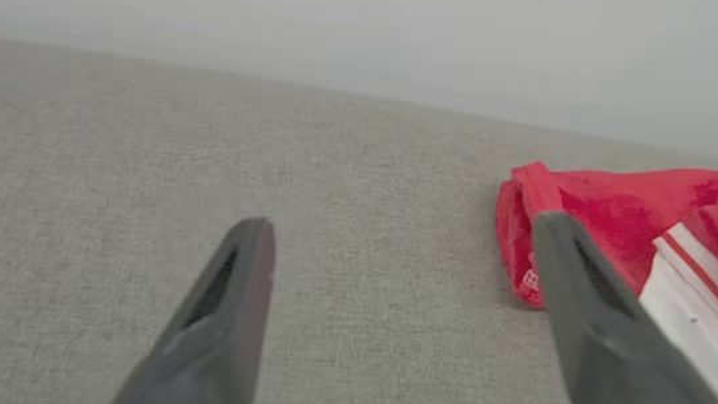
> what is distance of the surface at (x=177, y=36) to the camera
~0.568 m.
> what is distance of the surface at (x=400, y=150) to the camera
~0.388 m.
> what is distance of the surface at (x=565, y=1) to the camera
~0.593 m.
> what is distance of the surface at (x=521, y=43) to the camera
~0.614 m.
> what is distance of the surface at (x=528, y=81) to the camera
~0.644 m.
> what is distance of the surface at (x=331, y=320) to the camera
~0.278 m.
